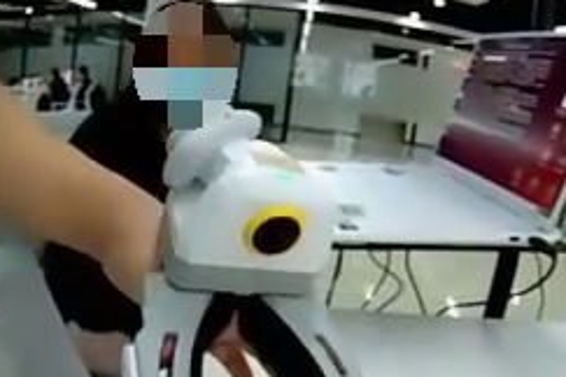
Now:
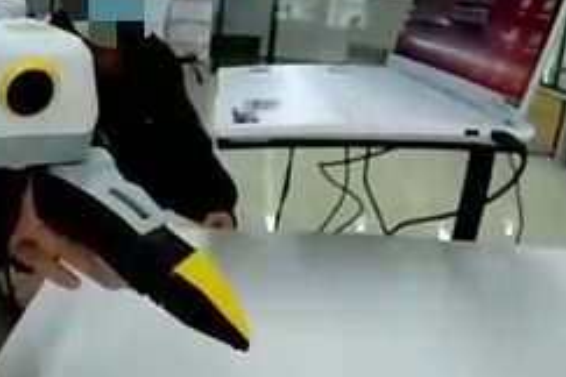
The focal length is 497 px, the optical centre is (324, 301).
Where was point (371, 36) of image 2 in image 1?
[382, 105]
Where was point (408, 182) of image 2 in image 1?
[422, 254]
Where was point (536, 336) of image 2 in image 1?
out of view
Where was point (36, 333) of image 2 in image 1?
out of view
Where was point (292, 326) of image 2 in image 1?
out of view
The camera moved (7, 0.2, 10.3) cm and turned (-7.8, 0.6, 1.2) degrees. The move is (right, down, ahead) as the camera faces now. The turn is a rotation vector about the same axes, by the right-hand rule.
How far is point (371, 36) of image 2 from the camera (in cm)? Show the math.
Same point in image 1: (382, 105)
Lens distortion: too large to triangulate
Depth ≈ 500.3 cm
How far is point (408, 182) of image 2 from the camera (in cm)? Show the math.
Same point in image 1: (422, 254)
Lens distortion: small
With the camera's turn undone = (422, 254) rotated by (7.8, -0.6, -1.2) degrees = (417, 183)
Disparity in x = 417 − 408 = 9 px, too small to triangulate
Depth ≈ 319.7 cm
